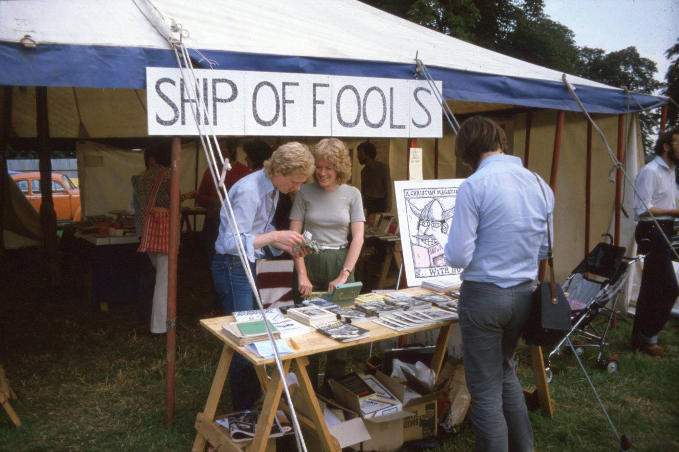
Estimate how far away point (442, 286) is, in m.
3.520
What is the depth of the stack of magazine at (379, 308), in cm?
298.4
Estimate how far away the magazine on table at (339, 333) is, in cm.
254.1
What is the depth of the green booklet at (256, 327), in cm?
246.9
